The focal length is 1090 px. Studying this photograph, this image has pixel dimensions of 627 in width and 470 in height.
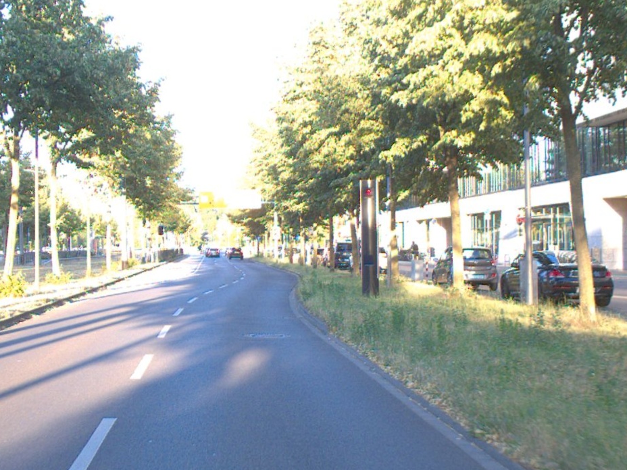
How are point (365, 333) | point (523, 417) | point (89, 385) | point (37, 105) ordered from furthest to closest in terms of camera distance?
point (37, 105), point (365, 333), point (89, 385), point (523, 417)

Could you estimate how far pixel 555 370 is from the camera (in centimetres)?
1241

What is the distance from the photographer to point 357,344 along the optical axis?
57.1ft

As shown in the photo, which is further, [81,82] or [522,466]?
[81,82]

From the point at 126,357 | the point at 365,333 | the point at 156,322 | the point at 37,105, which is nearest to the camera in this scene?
the point at 126,357

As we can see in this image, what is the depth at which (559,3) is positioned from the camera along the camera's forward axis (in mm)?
17928

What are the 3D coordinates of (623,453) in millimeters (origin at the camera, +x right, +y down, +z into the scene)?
(1958, 1321, 7064)

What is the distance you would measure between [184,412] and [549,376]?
171 inches

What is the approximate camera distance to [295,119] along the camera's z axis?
3773 cm

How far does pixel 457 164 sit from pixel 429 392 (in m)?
20.3

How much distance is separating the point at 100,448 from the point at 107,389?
396 cm

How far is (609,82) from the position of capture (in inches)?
756

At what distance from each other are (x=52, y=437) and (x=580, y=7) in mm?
12876

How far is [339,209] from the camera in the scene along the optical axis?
5117cm

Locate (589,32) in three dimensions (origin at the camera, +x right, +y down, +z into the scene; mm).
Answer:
(5065, -3554, 20486)

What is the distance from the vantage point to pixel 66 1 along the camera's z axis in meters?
29.1

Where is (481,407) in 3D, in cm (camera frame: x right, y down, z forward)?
(149, 147, 986)

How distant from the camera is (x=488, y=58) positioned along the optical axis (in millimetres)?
17435

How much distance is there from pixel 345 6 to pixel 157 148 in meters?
23.7

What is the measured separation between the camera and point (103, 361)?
15.2 meters

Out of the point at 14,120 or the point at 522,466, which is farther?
the point at 14,120

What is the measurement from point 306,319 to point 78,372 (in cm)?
1176

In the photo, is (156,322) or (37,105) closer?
(156,322)
